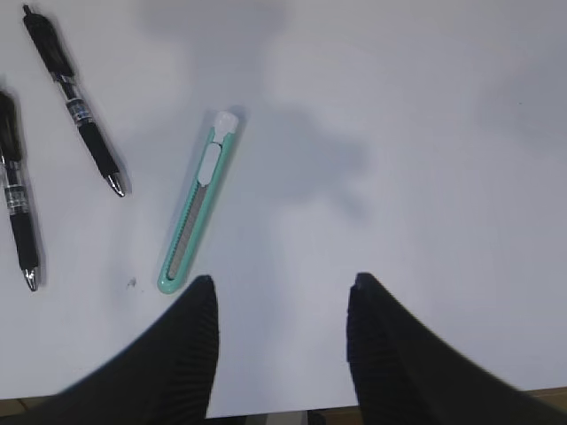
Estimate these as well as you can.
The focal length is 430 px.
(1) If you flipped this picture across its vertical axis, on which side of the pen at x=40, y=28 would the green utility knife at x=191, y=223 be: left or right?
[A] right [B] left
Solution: B
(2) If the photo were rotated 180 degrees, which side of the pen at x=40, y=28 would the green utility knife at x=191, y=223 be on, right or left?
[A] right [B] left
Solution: B
